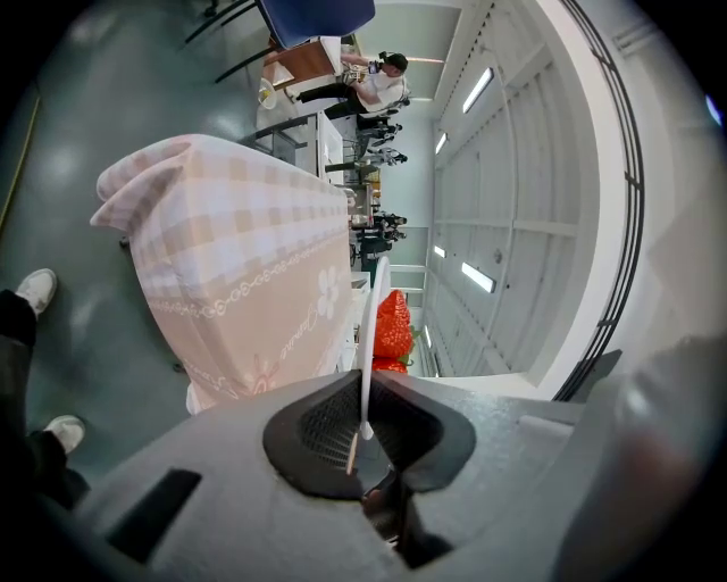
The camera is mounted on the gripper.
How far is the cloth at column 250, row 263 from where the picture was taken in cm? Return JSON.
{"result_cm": 22.5}
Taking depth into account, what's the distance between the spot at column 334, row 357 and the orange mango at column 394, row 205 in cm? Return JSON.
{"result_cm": null}
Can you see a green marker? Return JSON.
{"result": false}
